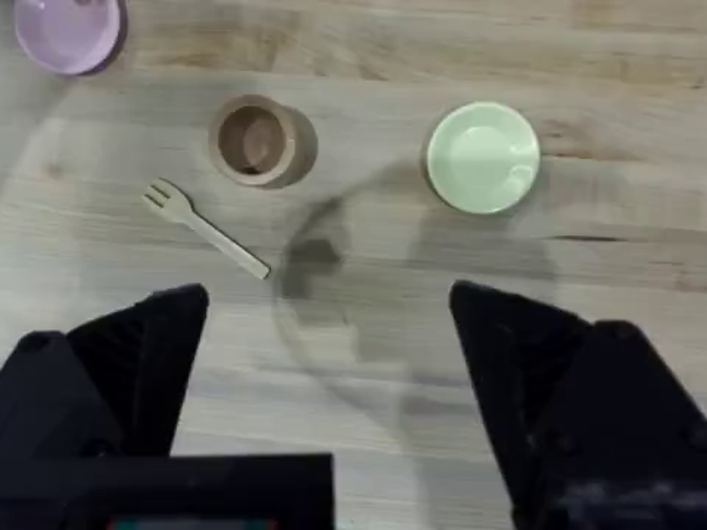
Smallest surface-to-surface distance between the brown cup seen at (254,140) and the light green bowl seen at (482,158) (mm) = 79
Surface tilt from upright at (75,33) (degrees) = 87
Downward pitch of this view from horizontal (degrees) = 84
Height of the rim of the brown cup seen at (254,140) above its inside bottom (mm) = 47
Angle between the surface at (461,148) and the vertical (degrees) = 88
